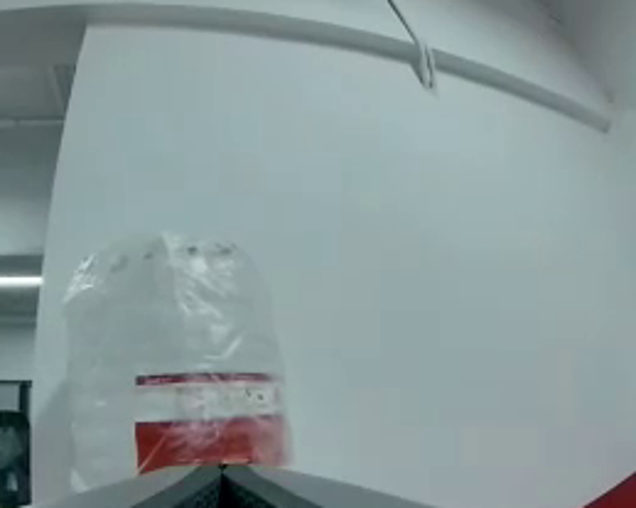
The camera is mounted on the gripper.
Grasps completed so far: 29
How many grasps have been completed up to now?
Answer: So far, 29 grasps have been completed.
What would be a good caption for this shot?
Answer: A clear plastic-wrapped item with a red and white label stands before a plain pale wall.
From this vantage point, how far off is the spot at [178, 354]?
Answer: 312 mm
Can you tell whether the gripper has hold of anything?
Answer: Not for certain, because only a dark tip and grey edges show at the bottom, just in front of a plastic-wrapped item.
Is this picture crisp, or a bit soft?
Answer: It's rather soft and low in detail, with a cool, slightly greenish-grey tint.
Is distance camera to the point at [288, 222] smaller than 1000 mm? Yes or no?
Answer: Yes
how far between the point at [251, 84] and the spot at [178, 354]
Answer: 767 mm
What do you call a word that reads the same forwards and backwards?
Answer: It's called a palindrome, and "level" is one example.
